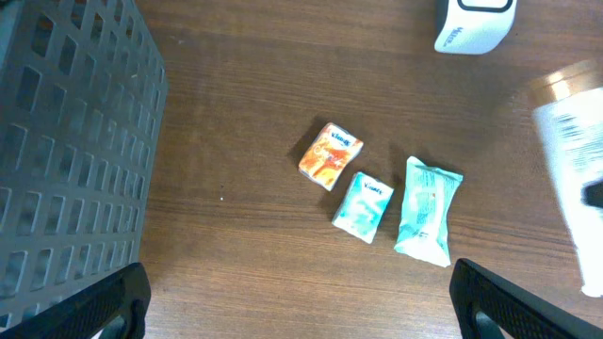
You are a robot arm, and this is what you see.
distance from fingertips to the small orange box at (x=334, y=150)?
31 centimeters
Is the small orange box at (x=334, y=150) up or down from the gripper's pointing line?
down
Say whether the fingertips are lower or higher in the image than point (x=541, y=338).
higher
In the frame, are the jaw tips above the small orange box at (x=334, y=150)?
no
